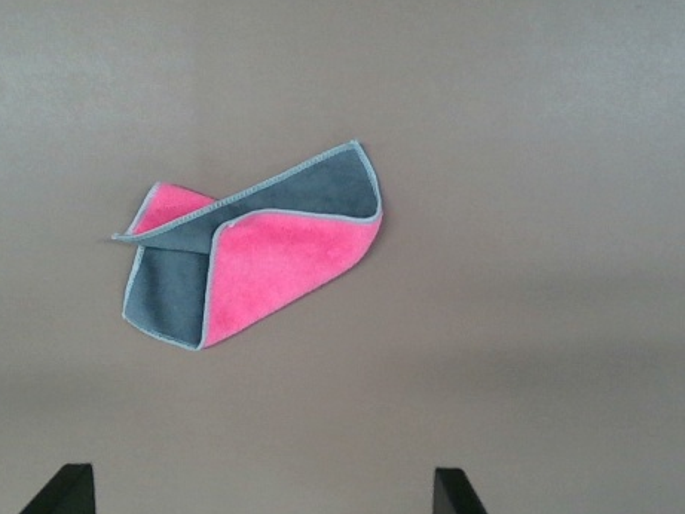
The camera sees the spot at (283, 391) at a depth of 56.0 cm.
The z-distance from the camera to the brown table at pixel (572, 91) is 52.4 cm.
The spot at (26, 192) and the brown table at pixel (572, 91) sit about 50.6 cm from each other.
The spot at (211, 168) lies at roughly 52.3 cm from the camera.
